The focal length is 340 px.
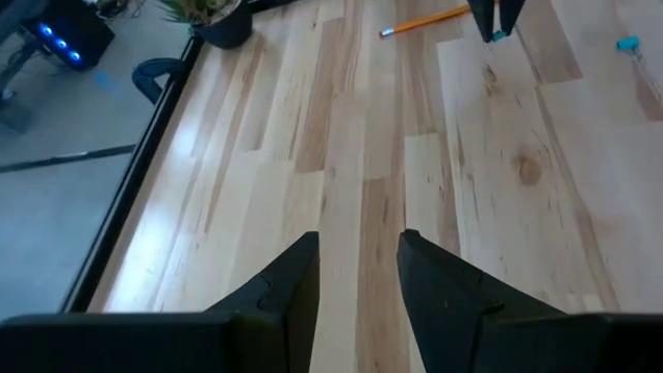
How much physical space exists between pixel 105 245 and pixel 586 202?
1.685 feet

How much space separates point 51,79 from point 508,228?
4074mm

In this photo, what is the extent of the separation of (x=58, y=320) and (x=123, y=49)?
362.1cm

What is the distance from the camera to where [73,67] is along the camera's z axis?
2.963 m

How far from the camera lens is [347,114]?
411mm

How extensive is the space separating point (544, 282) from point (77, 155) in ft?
9.149

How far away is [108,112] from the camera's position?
8.062 feet

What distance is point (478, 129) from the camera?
1.110 ft

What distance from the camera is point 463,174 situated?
1.042ft

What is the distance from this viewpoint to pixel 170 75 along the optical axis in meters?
0.577

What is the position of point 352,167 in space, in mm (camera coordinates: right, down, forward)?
(23, -21, 366)

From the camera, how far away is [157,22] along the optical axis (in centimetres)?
299.5

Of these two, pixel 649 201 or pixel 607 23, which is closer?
pixel 649 201

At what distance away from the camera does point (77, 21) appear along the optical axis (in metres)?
2.796

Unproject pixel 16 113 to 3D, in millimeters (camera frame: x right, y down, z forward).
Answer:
(-2785, -648, 2966)

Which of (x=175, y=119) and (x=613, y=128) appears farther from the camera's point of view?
(x=175, y=119)

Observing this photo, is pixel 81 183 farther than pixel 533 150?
Yes

